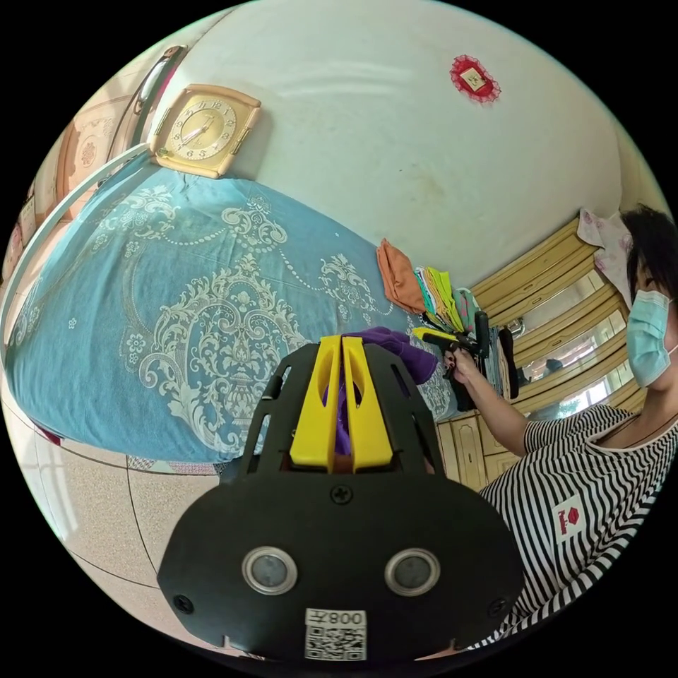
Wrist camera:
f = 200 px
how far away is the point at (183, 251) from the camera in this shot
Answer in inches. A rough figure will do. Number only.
16
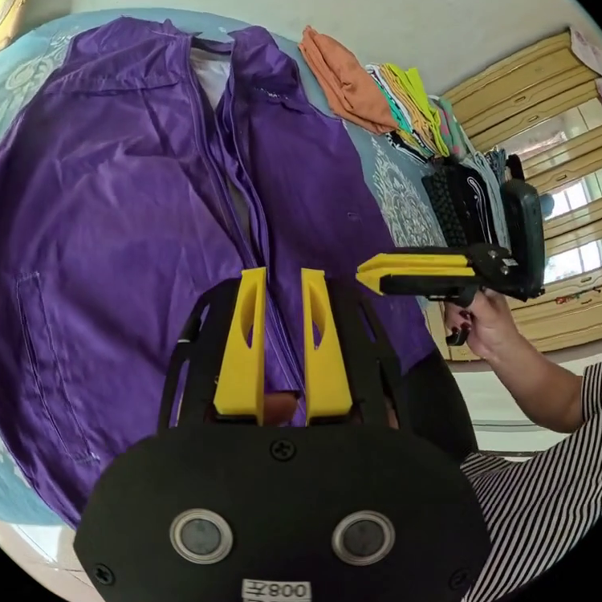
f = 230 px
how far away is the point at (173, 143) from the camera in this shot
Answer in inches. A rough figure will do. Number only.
9
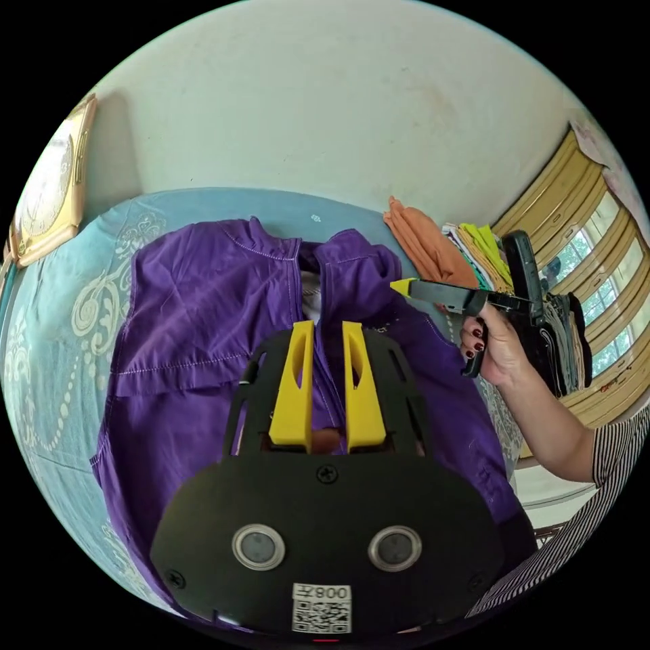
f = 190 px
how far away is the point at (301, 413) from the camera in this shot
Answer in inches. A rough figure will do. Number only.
3
